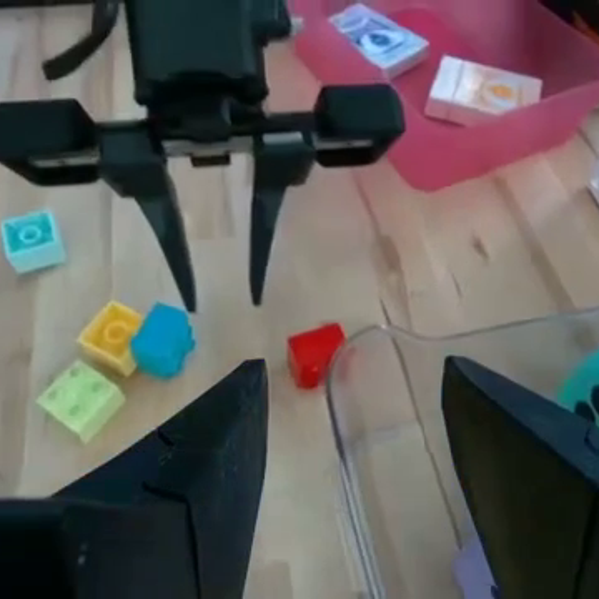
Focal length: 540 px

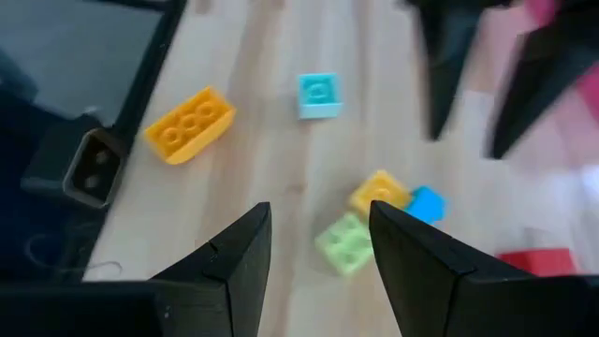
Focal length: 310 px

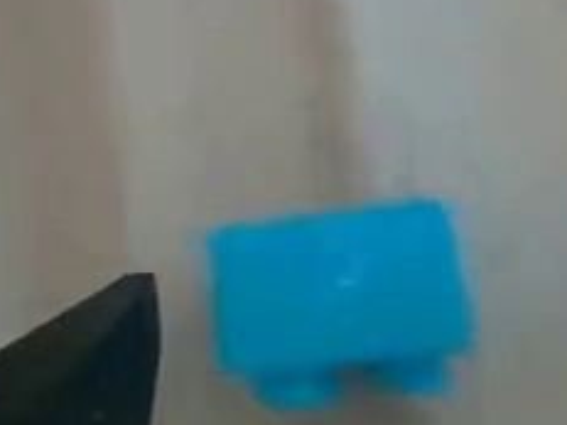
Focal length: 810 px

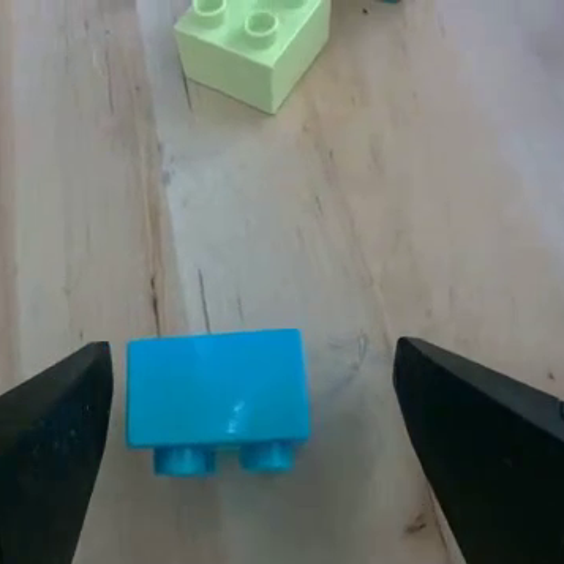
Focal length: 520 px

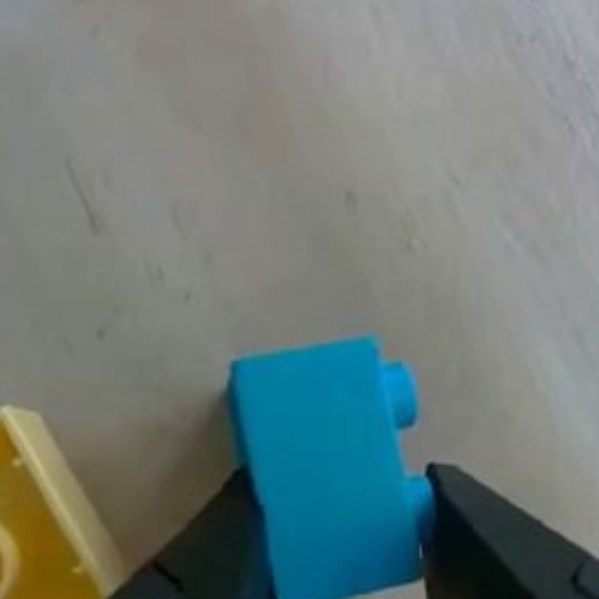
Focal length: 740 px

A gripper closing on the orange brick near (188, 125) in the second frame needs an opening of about 4 centimetres.
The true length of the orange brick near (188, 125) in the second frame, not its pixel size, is 6 centimetres.
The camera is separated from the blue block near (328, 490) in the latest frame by 9 centimetres.
